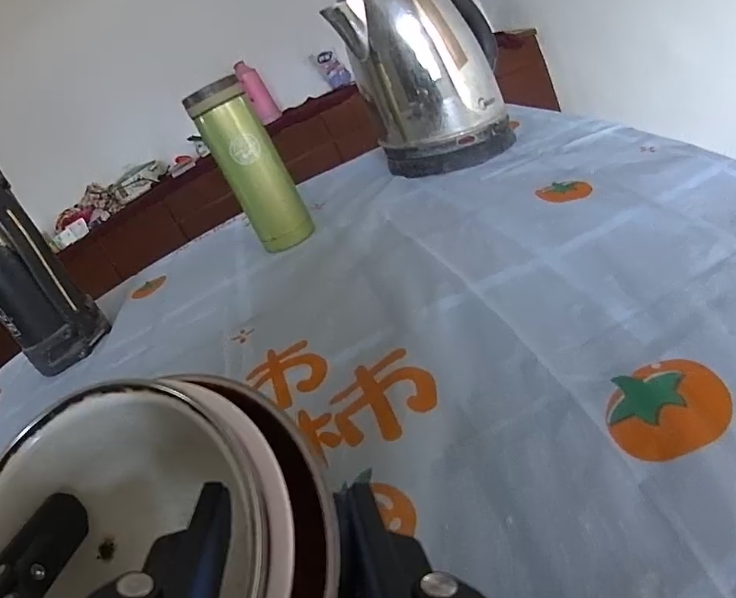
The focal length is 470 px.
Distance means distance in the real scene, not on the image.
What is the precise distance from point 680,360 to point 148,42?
2593 millimetres

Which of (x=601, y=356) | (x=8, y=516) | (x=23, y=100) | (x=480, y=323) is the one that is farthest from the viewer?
(x=23, y=100)

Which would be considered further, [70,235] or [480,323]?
[70,235]

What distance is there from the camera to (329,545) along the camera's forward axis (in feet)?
0.29

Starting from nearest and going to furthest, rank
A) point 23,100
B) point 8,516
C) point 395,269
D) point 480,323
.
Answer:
point 8,516 < point 480,323 < point 395,269 < point 23,100

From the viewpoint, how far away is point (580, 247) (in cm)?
28.7

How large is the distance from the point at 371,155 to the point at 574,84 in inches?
74.56

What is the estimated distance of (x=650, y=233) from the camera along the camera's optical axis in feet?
0.89

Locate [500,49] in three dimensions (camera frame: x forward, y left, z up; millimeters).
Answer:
(2045, -705, 1260)

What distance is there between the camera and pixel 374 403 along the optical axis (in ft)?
0.77

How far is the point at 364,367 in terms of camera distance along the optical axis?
0.26 metres

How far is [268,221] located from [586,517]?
400 mm

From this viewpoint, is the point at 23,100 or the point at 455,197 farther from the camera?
the point at 23,100

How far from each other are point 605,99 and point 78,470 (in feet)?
7.60

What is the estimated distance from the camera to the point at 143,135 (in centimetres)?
219.3

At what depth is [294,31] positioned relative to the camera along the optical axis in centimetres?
216.7

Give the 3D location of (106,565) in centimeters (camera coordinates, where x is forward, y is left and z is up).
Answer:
(12.1, 8.7, -8.9)

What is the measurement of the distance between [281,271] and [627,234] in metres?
0.30

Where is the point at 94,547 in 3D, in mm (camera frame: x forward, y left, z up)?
(123, 92, -83)

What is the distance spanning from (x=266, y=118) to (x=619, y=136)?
81.57 inches

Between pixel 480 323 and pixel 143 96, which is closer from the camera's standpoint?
pixel 480 323

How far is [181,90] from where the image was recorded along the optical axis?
7.056ft

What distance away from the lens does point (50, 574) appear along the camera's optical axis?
0.10 m
